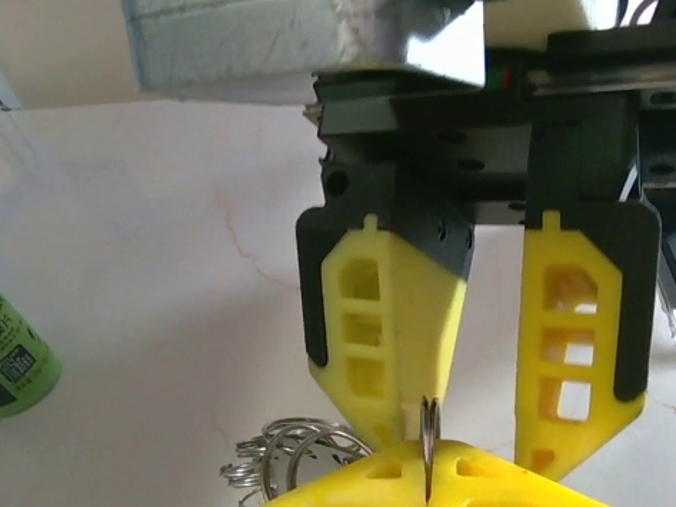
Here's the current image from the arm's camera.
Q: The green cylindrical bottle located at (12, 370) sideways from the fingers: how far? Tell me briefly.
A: About 234 mm left, I think.
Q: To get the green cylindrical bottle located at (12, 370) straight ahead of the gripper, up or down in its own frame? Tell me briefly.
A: Go down.
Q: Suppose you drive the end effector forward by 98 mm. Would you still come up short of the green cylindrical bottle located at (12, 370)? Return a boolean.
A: True
